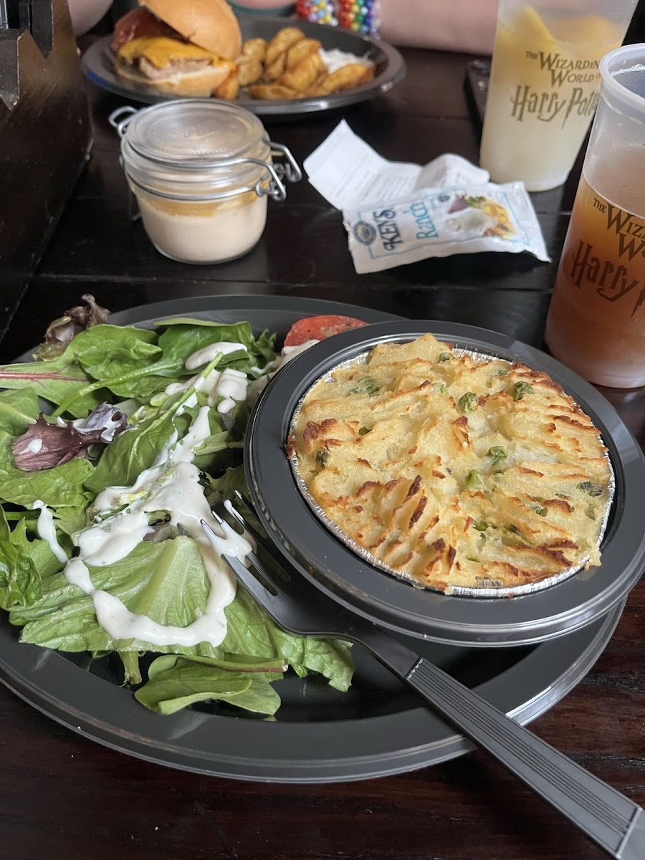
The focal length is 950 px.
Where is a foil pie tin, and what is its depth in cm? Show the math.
Position in the image: (397, 572)
Edges: (292, 418), (562, 580)
Apparent size = sqrt((562 - 292)**2 + (580 - 418)**2) = 315 px
Physical size ~ 12.7 cm
Depth = focal length * physical size / apparent size = 950 * 12.7 / 315 = 38.3 cm
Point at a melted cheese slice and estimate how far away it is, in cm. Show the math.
Position in the image: (163, 51)
Edges: (120, 49), (219, 57)
Apparent size = sqrt((219 - 120)**2 + (57 - 49)**2) = 99 px
Physical size ~ 7.4 cm
Depth = focal length * physical size / apparent size = 950 * 7.4 / 99 = 71.0 cm
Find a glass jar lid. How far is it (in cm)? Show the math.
Position in the image: (195, 149)
Edges: (121, 143), (271, 155)
Apparent size = sqrt((271 - 121)**2 + (155 - 143)**2) = 150 px
Physical size ~ 8.8 cm
Depth = focal length * physical size / apparent size = 950 * 8.8 / 150 = 55.7 cm
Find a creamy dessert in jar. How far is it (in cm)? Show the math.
Position in the image: (202, 178)
Edges: (149, 107), (254, 245)
Apparent size = sqrt((254 - 149)**2 + (245 - 107)**2) = 173 px
Physical size ~ 10.3 cm
Depth = focal length * physical size / apparent size = 950 * 10.3 / 173 = 56.6 cm
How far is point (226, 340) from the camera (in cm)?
49.9
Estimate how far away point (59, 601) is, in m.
0.400
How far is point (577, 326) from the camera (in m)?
0.512
